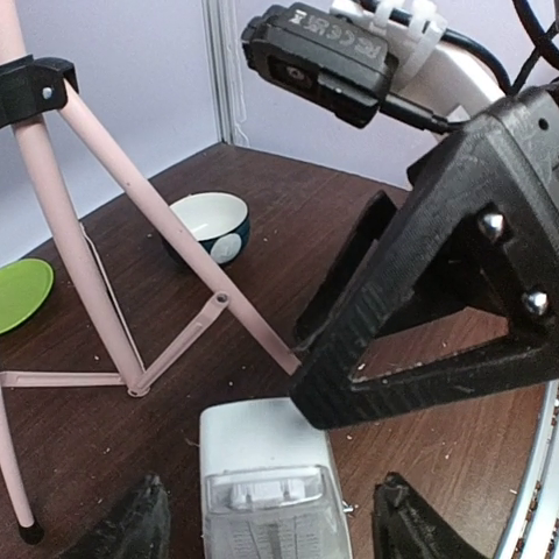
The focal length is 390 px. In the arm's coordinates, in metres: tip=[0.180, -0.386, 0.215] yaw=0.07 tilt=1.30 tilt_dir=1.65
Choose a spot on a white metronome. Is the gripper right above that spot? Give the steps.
White metronome: pixel (270, 482)
Going straight down, the gripper lands at: (270, 496)
Error right in the picture ≈ 0.000 m
Error up in the picture ≈ 0.004 m
Picture right, in the arm's axes = (cos(yaw), sin(yaw)) = (cos(0.07), sin(0.07)) = (0.998, 0.070)
Picture up, in the arm's axes = (-sin(yaw), cos(yaw)) = (-0.070, 0.998)
Move = error right * picture right + error up * picture up = 0.000 * (0.998, 0.070) + 0.004 * (-0.070, 0.998) = (0.000, 0.004) m
Goal = tip + move = (0.180, -0.386) + (0.000, 0.004) = (0.180, -0.382) m
Distance to move = sqrt(0.000^2 + 0.004^2) = 0.004 m
Lined up (within 0.02 m)? 0.004 < 0.02, so yes
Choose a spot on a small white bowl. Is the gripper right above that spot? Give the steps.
Small white bowl: pixel (216, 216)
Going straight down, the gripper lands at: (270, 496)
Error right in the picture ≈ -0.077 m
Error up in the picture ≈ 0.407 m
Picture right, in the arm's axes = (cos(yaw), sin(yaw)) = (cos(0.07), sin(0.07)) = (0.998, 0.070)
Picture up, in the arm's axes = (-sin(yaw), cos(yaw)) = (-0.070, 0.998)
Move = error right * picture right + error up * picture up = -0.077 * (0.998, 0.070) + 0.407 * (-0.070, 0.998) = (-0.105, 0.401) m
Goal = tip + move = (0.180, -0.386) + (-0.105, 0.401) = (0.075, 0.015) m
Distance to move = sqrt((-0.105)^2 + 0.401^2) = 0.415 m
Lined up (within 0.02 m)? 0.415 >= 0.02, so no
